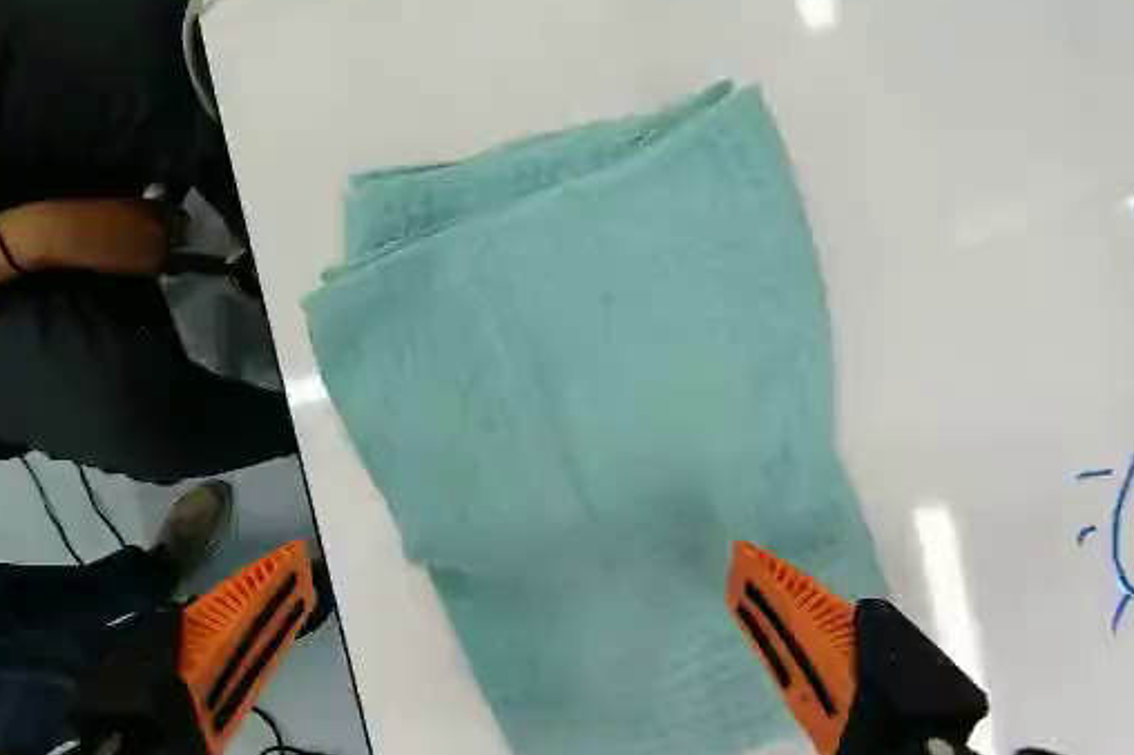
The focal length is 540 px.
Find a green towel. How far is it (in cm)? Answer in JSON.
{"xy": [592, 394], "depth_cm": 19.7}
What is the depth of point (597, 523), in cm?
20.0
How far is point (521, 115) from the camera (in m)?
0.21
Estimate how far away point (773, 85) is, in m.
0.20
